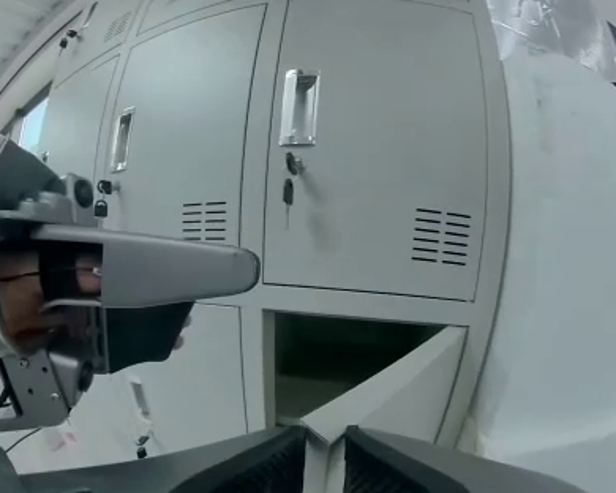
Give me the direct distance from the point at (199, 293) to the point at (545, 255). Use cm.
approx 29.8 centimetres

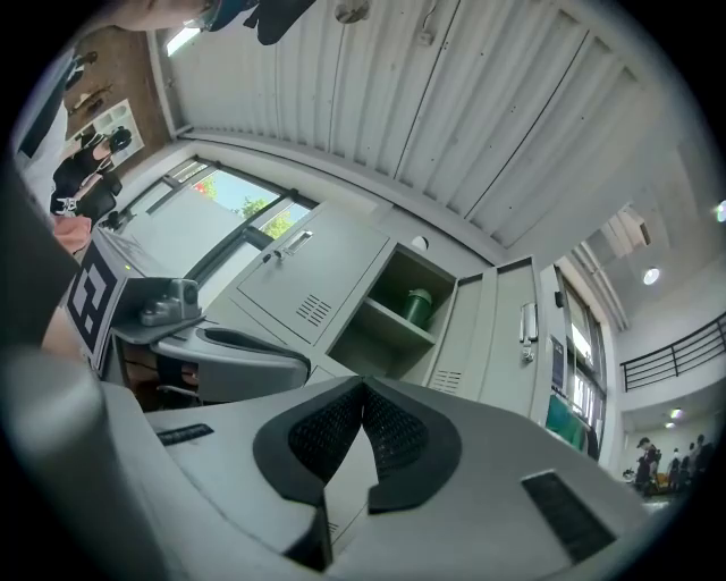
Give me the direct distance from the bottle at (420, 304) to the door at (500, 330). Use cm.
approx 26.5 centimetres

